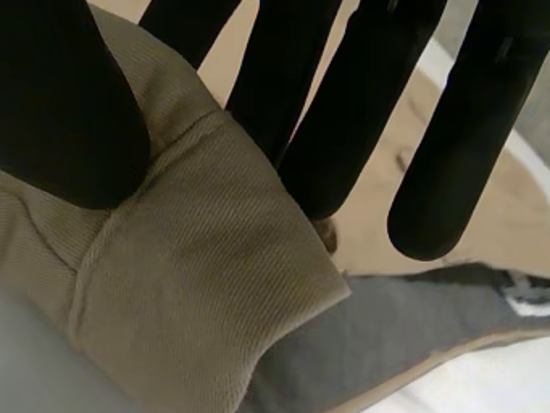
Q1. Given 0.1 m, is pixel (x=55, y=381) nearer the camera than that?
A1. nope

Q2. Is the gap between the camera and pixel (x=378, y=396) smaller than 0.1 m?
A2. nope

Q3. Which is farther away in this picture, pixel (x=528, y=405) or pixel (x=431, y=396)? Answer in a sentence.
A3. Pixel (x=528, y=405) sits farther back.

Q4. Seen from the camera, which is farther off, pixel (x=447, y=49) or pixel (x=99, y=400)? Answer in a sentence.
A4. That would be pixel (x=447, y=49).

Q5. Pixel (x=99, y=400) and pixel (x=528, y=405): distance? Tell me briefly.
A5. Estimated: 0.195 m.

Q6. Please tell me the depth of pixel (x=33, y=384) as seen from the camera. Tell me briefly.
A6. About 0.137 m.

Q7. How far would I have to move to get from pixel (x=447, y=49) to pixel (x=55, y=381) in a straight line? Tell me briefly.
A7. ~0.680 m

